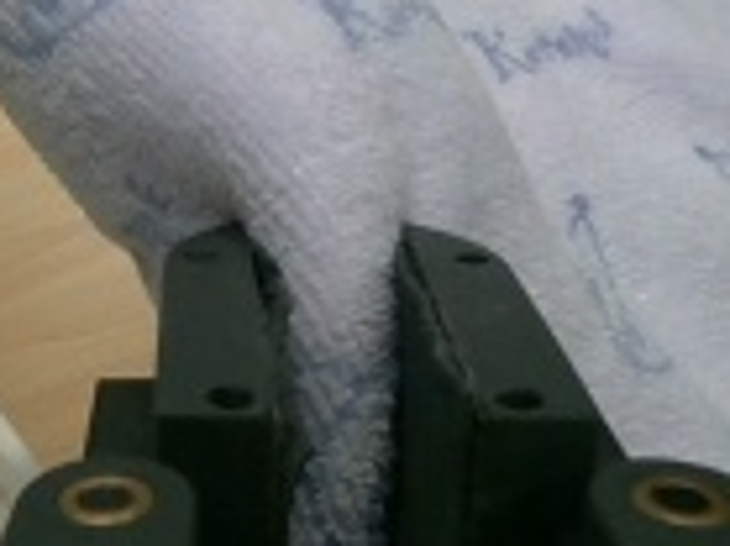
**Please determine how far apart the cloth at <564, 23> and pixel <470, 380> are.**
roughly 9.4 centimeters

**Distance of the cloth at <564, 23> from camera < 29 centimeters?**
yes

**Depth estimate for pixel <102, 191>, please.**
roughly 10.8 centimeters

